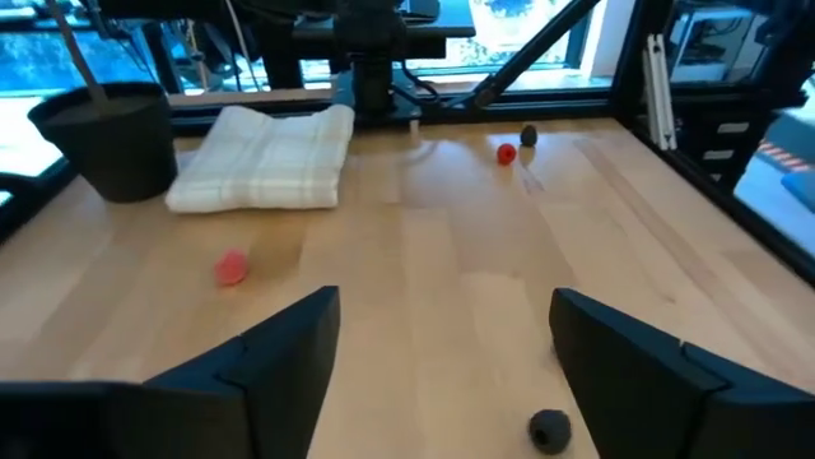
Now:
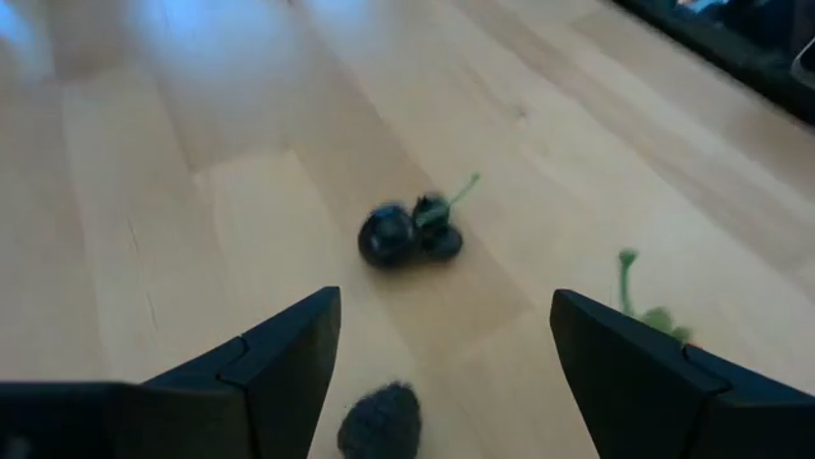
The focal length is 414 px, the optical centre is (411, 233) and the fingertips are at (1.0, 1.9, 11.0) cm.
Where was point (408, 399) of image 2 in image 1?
[564, 419]
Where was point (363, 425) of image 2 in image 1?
[542, 423]
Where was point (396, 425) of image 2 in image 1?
[559, 431]
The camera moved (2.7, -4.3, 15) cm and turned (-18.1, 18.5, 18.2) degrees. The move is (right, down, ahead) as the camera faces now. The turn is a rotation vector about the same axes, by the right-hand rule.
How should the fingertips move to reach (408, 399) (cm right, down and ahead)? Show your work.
Same point in image 1: (564, 419)
Lens distortion: small
With the camera's turn undone = (564, 419) rotated by (18.1, -18.5, -18.2) degrees = (443, 242)
Disparity in y = 242 - 399 = -157 px
Pixels from centre = 242 - 233 = 9 px
Depth = (focal length * move down - pixels from centre * move ahead) / disparity = (414 * (-4.3) - 9 * 15) / (-157) = (-1780.2 - 135) / (-157) = -1915.2 / (-157) = 12.2 cm
Right of the camera = (x - centre x) * depth / focal length = (408 - 411) * 12.2 / 414 = -0.1 cm
Down from the camera = (y - centre y) * depth / focal length = (399 - 233) * 12.2 / 414 = 4.9 cm
Offset = (right, down, depth) - fingertips = (-0.1, 4.9, 12.2) - (1.0, 1.9, 11.0) = (-1.1, 3.0, 1.2) cm
Between the fingers? no
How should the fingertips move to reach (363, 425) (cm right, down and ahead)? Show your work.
Same point in image 1: (542, 423)
Lens distortion: small
With the camera's turn undone = (542, 423) rotated by (18.1, -18.5, -18.2) degrees = (427, 252)
Disparity in y = 252 - 425 = -173 px
Pixels from centre = 252 - 233 = 19 px
Depth = (focal length * move down - pixels from centre * move ahead) / disparity = (414 * (-4.3) - 19 * 15) / (-173) = (-1780.2 - 285) / (-173) = -2065.2 / (-173) = 11.9 cm
Right of the camera = (x - centre x) * depth / focal length = (363 - 411) * 11.9 / 414 = -1.4 cm
Down from the camera = (y - centre y) * depth / focal length = (425 - 233) * 11.9 / 414 = 5.5 cm
Offset = (right, down, depth) - fingertips = (-1.4, 5.5, 11.9) - (1.0, 1.9, 11.0) = (-2.4, 3.6, 0.9) cm
Between the fingers? no
